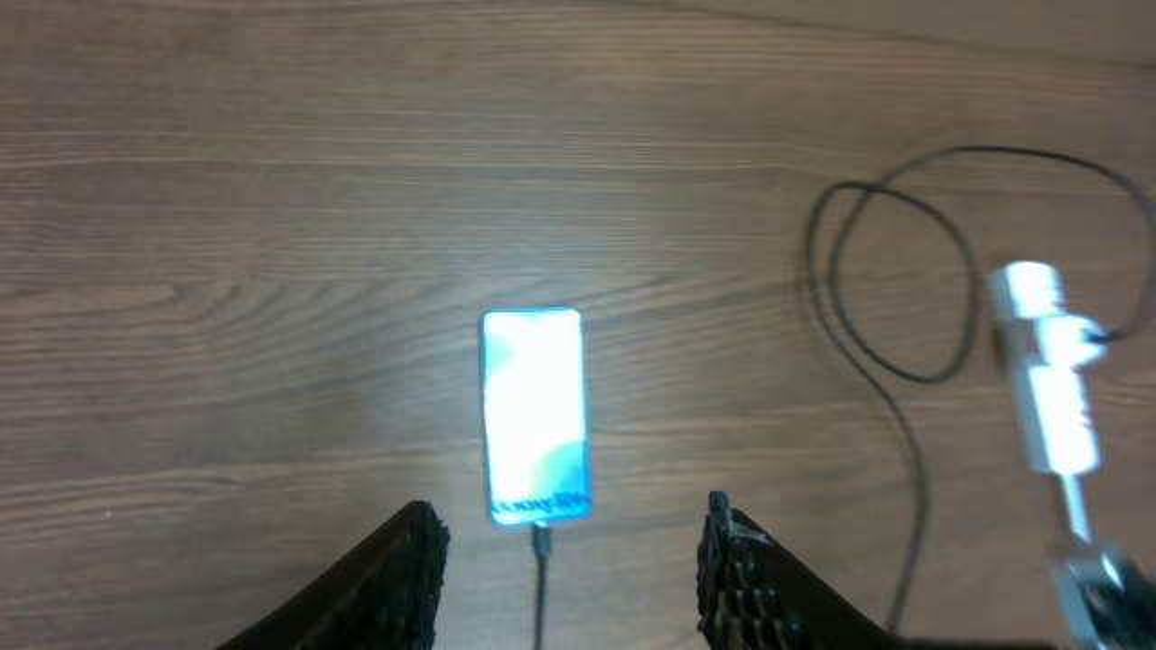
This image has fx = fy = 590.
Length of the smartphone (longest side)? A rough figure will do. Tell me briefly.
About 16 cm.
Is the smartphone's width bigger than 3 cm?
Yes.
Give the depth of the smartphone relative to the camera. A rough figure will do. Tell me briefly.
45 cm or so.
